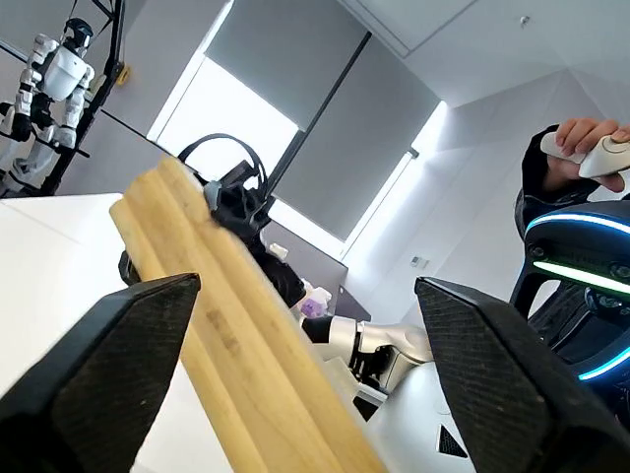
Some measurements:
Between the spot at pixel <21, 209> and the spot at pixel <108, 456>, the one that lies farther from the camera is the spot at pixel <21, 209>.
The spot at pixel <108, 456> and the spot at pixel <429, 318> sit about 9.0 centimeters from each other.
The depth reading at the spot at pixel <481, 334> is 6.7 centimeters.
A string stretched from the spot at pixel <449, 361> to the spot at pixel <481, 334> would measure 1.8 centimeters.
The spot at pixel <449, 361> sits 8.1 centimeters from the camera.
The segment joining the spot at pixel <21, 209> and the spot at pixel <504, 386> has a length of 97.9 centimeters.
